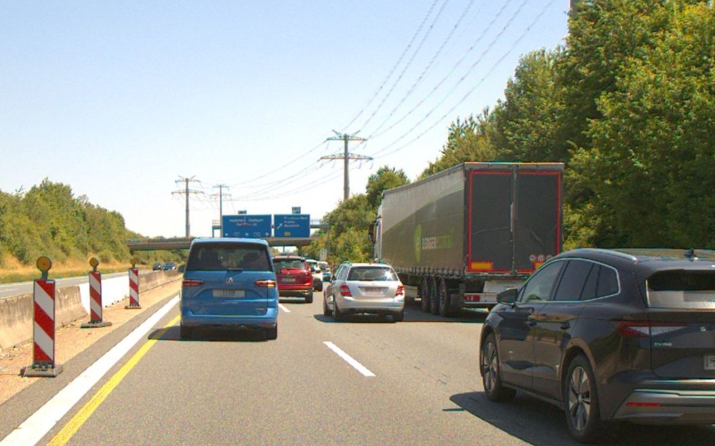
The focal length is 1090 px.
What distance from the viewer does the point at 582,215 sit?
151 ft

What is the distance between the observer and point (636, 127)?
134 ft

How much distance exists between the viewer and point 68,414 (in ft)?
34.0

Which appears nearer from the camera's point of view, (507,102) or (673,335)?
(673,335)

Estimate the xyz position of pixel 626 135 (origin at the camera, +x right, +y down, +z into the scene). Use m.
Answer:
(10.00, -3.10, 41.89)

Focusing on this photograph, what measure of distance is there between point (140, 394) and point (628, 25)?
4606cm

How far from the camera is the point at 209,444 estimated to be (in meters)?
8.86

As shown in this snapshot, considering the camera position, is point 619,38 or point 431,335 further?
point 619,38

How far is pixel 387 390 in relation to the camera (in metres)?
12.8

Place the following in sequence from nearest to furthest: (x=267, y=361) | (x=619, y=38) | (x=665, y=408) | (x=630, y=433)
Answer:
(x=665, y=408)
(x=630, y=433)
(x=267, y=361)
(x=619, y=38)

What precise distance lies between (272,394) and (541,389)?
3244 millimetres

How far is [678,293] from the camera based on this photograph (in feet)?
28.6

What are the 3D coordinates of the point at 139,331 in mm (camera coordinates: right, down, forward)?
(-4467, 2121, 22093)

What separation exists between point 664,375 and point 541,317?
2362 millimetres

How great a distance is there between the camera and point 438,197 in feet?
103

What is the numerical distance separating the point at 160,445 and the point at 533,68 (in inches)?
2825

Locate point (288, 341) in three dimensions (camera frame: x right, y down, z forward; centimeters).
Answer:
(-128, 209, 2018)

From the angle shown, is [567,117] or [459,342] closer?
[459,342]

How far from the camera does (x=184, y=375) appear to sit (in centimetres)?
1387

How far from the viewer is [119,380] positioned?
1326cm

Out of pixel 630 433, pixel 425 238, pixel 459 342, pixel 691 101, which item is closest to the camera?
pixel 630 433

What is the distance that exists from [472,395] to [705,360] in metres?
4.19

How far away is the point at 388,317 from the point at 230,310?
9.26m
